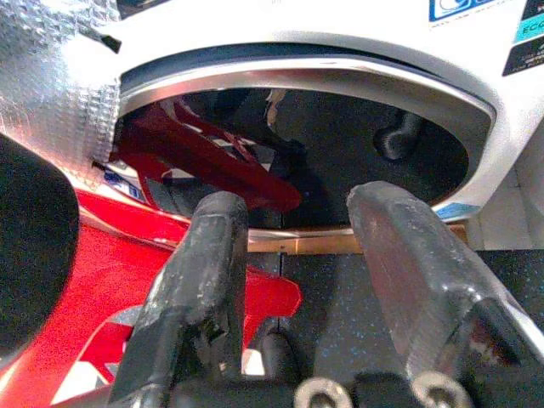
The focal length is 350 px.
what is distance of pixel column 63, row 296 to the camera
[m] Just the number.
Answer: 0.302
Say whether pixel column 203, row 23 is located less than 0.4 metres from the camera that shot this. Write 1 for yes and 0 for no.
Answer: 1
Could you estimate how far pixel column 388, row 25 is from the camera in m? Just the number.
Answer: 0.203
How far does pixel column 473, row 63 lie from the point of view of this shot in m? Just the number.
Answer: 0.224
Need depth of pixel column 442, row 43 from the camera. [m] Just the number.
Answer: 0.213
